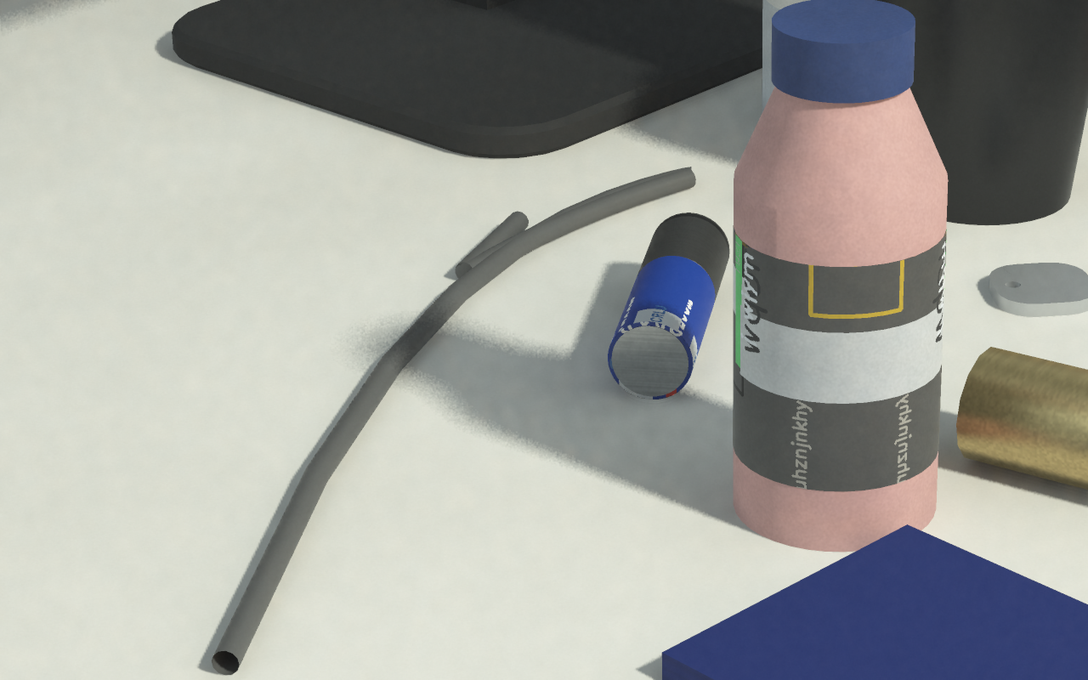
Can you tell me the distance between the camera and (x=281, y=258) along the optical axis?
0.780m

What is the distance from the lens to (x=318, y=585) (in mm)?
616

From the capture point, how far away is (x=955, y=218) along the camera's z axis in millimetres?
789

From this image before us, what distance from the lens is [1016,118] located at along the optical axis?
0.770 m

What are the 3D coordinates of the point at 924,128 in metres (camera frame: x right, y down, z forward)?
(0.080, -0.045, 0.601)

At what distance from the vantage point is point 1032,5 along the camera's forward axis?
0.753m

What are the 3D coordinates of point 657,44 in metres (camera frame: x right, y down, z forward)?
(0.036, -0.094, 0.903)

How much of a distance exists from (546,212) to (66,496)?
199 millimetres

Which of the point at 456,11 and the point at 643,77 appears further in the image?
the point at 456,11

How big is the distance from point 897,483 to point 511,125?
25.6 centimetres

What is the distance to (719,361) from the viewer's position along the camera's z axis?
713 mm

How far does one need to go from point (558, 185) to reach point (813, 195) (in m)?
0.238

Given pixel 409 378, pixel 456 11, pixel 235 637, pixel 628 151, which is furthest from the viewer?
pixel 456 11

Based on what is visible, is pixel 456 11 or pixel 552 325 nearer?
pixel 552 325

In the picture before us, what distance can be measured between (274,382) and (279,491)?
0.193 ft

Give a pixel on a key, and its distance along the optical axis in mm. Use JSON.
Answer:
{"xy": [1039, 289], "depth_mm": 739}

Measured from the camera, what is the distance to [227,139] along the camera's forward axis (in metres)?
0.864

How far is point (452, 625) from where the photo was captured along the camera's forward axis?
1.966 feet
